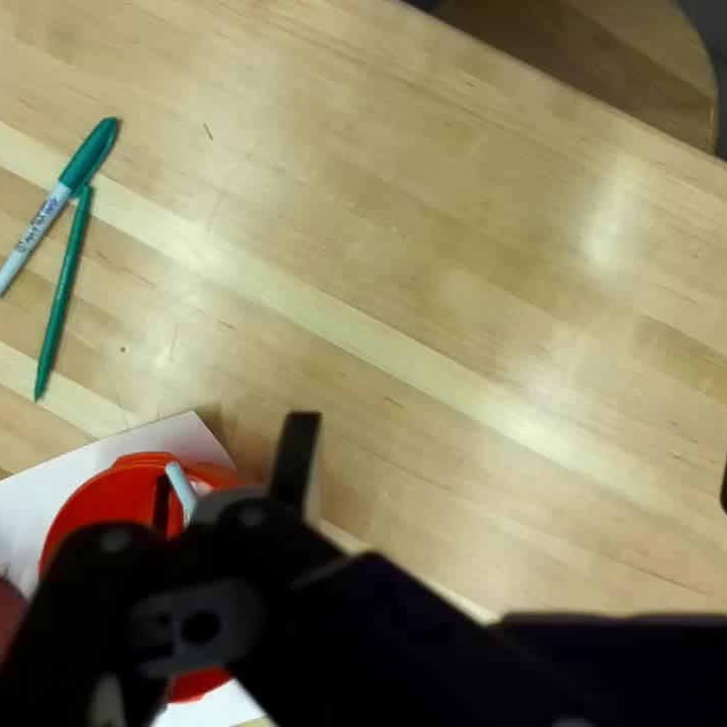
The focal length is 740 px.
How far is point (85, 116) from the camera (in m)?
0.472
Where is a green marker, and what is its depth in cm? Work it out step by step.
Pixel: (88, 190)
Opposite edges: (37, 399), (88, 186)
Span in pixels = √((88 - 37)² + (399 - 186)²) = 219 px
True span ≈ 14.4 cm
Distance from the camera = focal length · true span / span in pixels = 740 · 14.4 / 219 = 48.7 cm
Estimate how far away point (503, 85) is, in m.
0.441
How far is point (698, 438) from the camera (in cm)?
44.9
